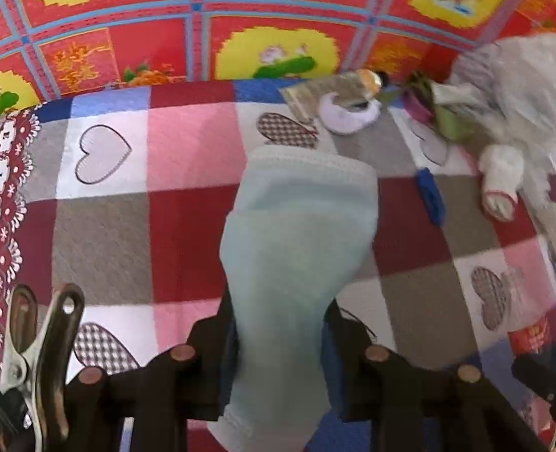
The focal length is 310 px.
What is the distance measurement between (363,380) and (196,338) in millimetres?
51

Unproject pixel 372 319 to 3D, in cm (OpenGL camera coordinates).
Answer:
(6.3, -6.3, -19.3)

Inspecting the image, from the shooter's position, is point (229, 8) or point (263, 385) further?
point (229, 8)

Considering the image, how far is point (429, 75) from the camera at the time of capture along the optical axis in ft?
0.94

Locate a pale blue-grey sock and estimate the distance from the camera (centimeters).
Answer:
(299, 234), 10.9 centimeters

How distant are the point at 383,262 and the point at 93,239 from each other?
0.20 meters

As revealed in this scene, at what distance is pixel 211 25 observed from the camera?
204mm

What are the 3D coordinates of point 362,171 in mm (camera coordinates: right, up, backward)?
(35, 22, -122)

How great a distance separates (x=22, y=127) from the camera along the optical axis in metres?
0.20

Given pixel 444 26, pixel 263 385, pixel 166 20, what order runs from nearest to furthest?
1. pixel 263 385
2. pixel 166 20
3. pixel 444 26

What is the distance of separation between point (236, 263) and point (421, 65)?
0.30 meters

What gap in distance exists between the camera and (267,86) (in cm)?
25.7

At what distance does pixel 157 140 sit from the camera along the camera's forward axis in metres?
0.22

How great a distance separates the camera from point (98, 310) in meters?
0.17

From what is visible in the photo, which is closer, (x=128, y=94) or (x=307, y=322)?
(x=307, y=322)

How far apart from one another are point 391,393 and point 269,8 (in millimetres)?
252

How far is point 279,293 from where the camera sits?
0.332 ft

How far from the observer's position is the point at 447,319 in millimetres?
200
